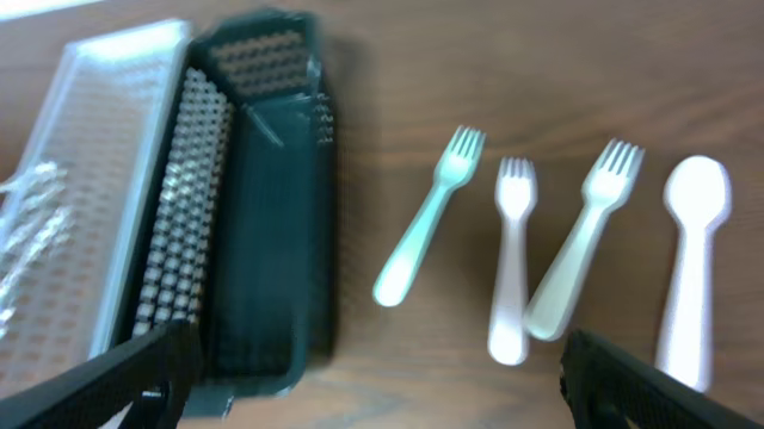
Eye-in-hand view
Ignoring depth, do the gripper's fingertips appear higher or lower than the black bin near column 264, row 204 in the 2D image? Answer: lower
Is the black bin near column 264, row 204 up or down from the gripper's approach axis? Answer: down
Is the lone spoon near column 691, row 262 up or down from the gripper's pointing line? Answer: down
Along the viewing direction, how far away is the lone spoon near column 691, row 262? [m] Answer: 0.256
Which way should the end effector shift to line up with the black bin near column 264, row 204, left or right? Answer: left
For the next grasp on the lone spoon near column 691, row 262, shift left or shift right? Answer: right
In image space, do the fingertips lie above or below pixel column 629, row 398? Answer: above
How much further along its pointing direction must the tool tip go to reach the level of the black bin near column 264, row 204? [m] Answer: 0.245
